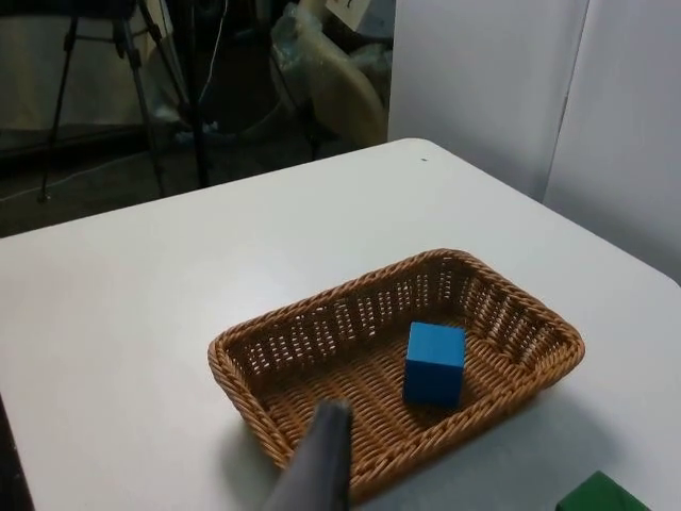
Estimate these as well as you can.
camera-nearest of the blue cube located at <436, 351> and the green cube located at <599, 494>: The green cube.
the blue cube located at <436, 351> max extent: 7 centimeters.
the blue cube located at <436, 351> → the green cube located at <599, 494> length: 17 centimeters.
the blue cube located at <436, 351> width, estimated: 5 centimeters.
